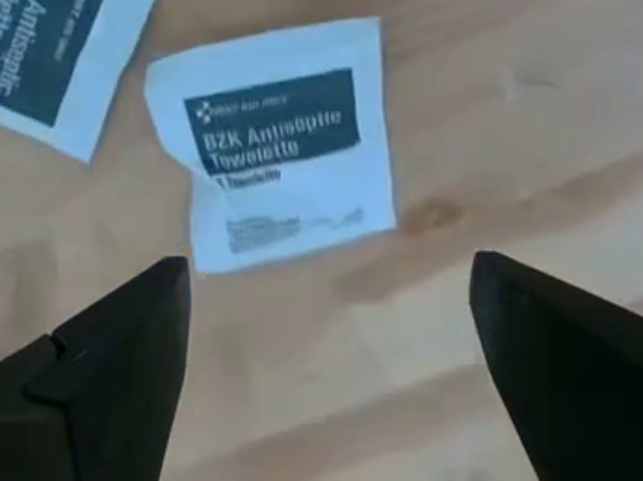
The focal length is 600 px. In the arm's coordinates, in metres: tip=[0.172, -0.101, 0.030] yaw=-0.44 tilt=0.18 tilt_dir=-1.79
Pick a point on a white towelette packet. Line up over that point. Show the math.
White towelette packet: at (275, 143)
Where the gripper would land: (308, 174)
Offset right in the image ≈ -0.007 m
Offset up in the image ≈ 0.008 m
Image right, in the arm's axes = (cos(yaw), sin(yaw)) = (cos(-0.44), sin(-0.44)) = (0.905, -0.426)
Image up, in the arm's axes = (-sin(yaw), cos(yaw)) = (0.426, 0.905)
Move = offset right × image right + offset up × image up = -0.007 × (0.905, -0.426) + 0.008 × (0.426, 0.905) = (-0.003, 0.010) m
New position = tip + move = (0.172, -0.101) + (-0.003, 0.010) = (0.169, -0.091) m
Distance to move = √((-0.003)² + 0.010²) = 0.010 m
Lined up already (within 0.02 m)? 0.010 < 0.02, so yes
